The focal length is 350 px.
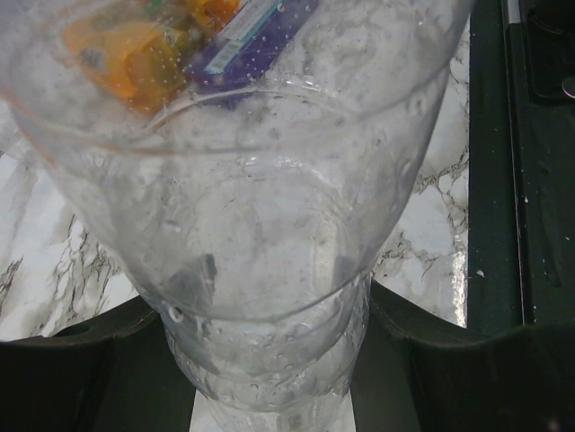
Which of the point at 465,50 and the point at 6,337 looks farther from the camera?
the point at 465,50

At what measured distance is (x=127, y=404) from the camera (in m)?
0.071

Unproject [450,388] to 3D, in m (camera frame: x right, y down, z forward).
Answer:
(0.024, 0.025, 0.052)

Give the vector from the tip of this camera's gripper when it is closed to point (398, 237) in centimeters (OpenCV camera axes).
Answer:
(8.7, -0.6, 11.3)

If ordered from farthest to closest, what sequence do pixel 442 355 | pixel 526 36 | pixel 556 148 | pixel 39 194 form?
pixel 39 194 → pixel 526 36 → pixel 556 148 → pixel 442 355

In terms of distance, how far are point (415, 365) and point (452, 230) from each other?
22.3cm

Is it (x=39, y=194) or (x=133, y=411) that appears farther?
(x=39, y=194)

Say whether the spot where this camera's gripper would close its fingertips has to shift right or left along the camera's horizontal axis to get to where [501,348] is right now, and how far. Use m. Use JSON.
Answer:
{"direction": "right", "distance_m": 0.030}

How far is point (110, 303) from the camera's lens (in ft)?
0.921

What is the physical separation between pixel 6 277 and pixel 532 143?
0.466m

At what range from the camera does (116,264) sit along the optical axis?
29.8 centimetres

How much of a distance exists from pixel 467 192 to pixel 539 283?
0.080 m

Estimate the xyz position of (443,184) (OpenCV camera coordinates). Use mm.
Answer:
(120, -28, 275)

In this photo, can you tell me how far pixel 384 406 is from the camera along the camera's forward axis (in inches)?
3.01

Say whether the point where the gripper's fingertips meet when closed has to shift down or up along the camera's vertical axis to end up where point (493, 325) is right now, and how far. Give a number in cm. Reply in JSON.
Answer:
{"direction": "down", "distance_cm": 4.9}

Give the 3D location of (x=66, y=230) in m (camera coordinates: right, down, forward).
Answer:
(-0.210, 0.010, 0.327)

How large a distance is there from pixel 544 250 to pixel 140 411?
264 millimetres

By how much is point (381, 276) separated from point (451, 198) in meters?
0.084

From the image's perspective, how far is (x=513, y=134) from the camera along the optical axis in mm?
291

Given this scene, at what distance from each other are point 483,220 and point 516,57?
18.0 cm

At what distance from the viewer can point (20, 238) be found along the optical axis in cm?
33.3

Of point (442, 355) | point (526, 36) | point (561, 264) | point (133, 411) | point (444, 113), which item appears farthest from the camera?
point (526, 36)

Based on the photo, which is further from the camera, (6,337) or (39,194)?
(39,194)

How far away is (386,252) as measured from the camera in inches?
10.15

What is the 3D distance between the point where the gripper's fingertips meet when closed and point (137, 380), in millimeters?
80

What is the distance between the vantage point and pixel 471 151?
0.288 m

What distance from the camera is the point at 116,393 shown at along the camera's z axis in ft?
0.217
